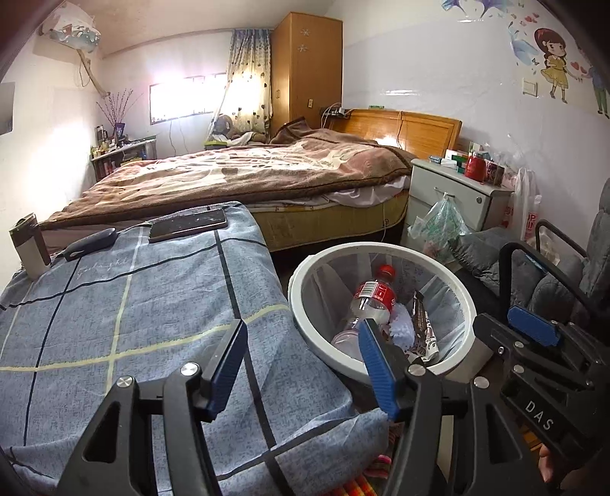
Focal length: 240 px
- Is the blue-clothed bench seen at (134, 305) at less than 10 centimetres from the camera? Write 1 for yes and 0 for no.
= 0
- The phone seen at (187, 225) closer than 30 centimetres to the lens? Write 1 for yes and 0 for no.
= 0
- Depth of the surface at (182, 307) from the viewer, in centimeters? Leave out the unit.
= 24.5
- Give me the depth of the surface at (380, 295). (in centimeters) Leave out the unit.
= 30.1
- Let me know the depth of the surface at (135, 107). (in centimeters) Leave out the unit.
= 174.9
